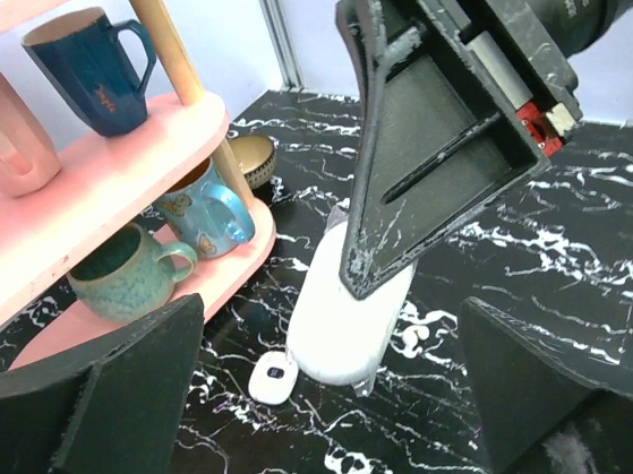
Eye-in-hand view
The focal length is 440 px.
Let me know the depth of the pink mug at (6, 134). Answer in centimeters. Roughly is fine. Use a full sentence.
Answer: The pink mug at (6, 134) lies at roughly 40 centimeters from the camera.
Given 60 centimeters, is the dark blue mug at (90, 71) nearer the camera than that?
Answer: Yes
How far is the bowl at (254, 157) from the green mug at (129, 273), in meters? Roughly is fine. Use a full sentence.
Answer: The bowl at (254, 157) and the green mug at (129, 273) sit about 0.27 meters from each other.
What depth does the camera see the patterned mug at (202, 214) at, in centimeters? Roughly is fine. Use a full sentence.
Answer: The distance from the camera to the patterned mug at (202, 214) is 52 centimeters.
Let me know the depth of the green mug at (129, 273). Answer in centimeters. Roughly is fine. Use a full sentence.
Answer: The camera is separated from the green mug at (129, 273) by 47 centimeters.
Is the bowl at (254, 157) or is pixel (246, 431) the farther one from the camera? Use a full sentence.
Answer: Of the bowl at (254, 157) and pixel (246, 431), the camera is farther from the bowl at (254, 157).
